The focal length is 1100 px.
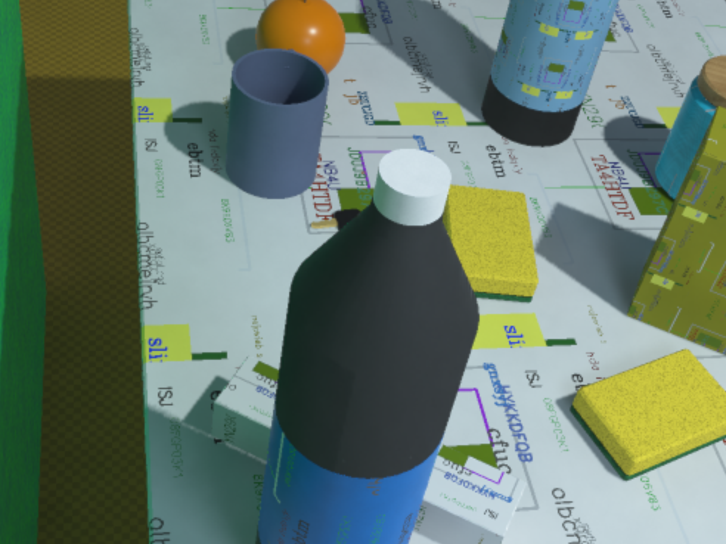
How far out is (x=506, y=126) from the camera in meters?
0.980

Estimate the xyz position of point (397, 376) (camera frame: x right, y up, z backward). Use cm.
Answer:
(1.5, -4.5, -47.2)

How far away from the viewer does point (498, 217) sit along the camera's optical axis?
2.865 ft

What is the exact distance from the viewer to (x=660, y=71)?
1.104 m

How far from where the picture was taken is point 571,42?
2.976 ft

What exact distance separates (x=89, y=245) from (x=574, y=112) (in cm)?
103.1

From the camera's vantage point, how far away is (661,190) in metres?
0.968

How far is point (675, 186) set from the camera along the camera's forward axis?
94.8cm

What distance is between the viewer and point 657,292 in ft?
2.702

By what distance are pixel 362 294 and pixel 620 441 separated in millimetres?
336

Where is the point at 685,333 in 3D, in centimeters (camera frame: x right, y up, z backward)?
(24.8, -4.8, -83.8)

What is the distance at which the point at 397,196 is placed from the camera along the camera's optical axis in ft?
1.440

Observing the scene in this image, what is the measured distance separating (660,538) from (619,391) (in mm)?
105

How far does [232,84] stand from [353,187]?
0.137 meters

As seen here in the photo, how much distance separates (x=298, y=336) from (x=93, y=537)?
1039mm

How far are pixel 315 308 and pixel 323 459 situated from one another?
8.5 centimetres

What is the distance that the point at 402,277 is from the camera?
0.458 metres

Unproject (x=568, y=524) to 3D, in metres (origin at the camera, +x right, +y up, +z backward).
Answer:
(0.134, -0.164, -0.709)
